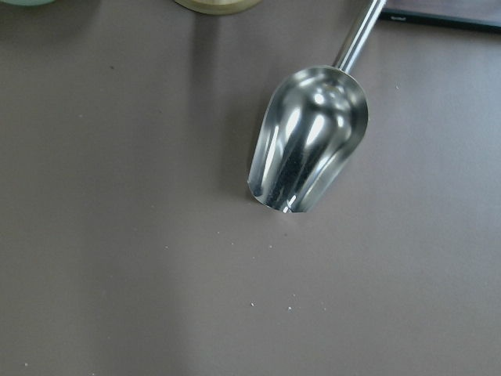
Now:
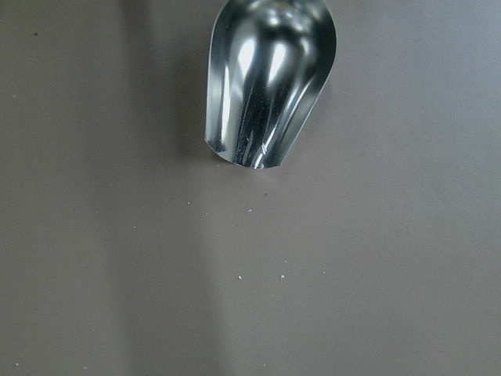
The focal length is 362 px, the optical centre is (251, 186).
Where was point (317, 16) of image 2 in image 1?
[354, 101]
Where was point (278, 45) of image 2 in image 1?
[318, 116]
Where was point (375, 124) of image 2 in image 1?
[382, 190]
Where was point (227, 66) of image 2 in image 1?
[277, 125]
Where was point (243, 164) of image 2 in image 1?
[273, 206]
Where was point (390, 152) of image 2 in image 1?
[391, 215]
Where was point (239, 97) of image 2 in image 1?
[281, 152]
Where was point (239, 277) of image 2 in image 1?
[252, 304]
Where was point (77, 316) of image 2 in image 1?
[97, 322]
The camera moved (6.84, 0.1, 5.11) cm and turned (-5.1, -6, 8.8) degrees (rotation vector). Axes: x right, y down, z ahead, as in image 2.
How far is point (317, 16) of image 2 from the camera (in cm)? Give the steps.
Same point in image 1: (354, 101)
Lens distortion: small
Corrected for the turn = (354, 101) rotated by (5.1, 6, -8.8) degrees = (382, 44)
Shift in x = 382 - 317 = 65 px
Pixels from centre = 382 - 251 = 131 px
Depth = (focal length * move right - pixels from centre * move ahead) / shift = (362 * 6.84 - 131 * 5.11) / 65 = (2476.08 - 669.41) / 65 = 1806.67 / 65 = 27.8 cm
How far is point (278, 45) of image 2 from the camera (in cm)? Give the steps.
Same point in image 1: (318, 116)
Lens distortion: small
Corrected for the turn = (318, 116) rotated by (5.1, 6, -8.8) degrees = (345, 67)
Shift in x = 345 - 278 = 67 px
Pixels from centre = 345 - 251 = 94 px
Depth = (focal length * move right - pixels from centre * move ahead) / shift = (362 * 6.84 - 94 * 5.11) / 67 = (2476.08 - 480.34) / 67 = 1995.74 / 67 = 29.8 cm
